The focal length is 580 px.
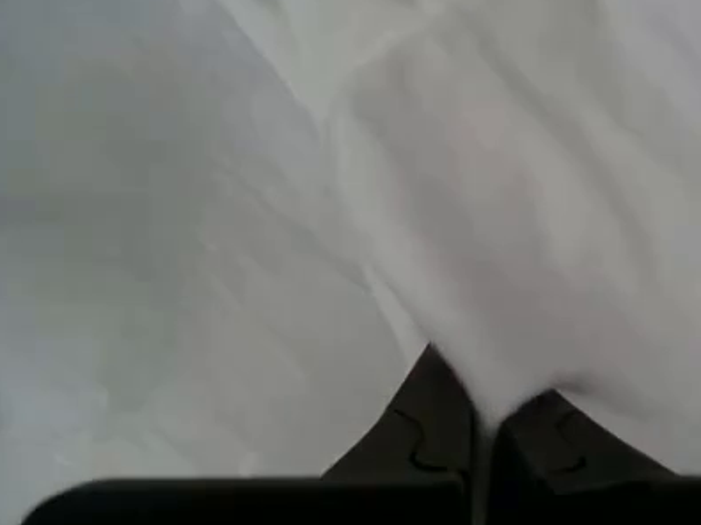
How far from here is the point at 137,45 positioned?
25.9cm

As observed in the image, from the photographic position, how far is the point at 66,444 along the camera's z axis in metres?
0.298

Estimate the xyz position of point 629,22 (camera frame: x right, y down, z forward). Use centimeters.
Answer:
(8.8, -7.6, 17.2)

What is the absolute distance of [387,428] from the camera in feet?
0.222

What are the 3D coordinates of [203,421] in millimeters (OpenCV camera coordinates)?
(-66, 72, 267)

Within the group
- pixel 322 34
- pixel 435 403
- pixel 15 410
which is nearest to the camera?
pixel 435 403

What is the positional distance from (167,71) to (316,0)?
7.6cm

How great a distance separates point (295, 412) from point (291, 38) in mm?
154

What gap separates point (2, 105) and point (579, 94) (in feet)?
0.869

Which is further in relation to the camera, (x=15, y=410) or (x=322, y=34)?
(x=15, y=410)

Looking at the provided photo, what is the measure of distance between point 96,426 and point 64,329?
0.163 ft

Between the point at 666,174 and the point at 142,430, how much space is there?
24.9 cm

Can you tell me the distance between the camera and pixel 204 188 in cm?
25.5

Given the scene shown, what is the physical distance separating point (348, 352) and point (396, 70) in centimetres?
11.3

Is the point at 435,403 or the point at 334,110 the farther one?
the point at 334,110

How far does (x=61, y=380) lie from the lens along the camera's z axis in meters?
0.294

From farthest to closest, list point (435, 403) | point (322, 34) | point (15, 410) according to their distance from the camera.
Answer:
point (15, 410)
point (322, 34)
point (435, 403)

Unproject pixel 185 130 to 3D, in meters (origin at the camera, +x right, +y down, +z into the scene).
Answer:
(-0.070, -0.057, 0.255)

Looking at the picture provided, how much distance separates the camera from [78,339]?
0.288 meters

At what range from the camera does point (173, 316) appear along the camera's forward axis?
0.267 meters

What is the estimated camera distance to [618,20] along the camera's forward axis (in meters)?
0.173

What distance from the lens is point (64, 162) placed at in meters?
0.280

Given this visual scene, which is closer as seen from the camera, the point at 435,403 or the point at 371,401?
the point at 435,403
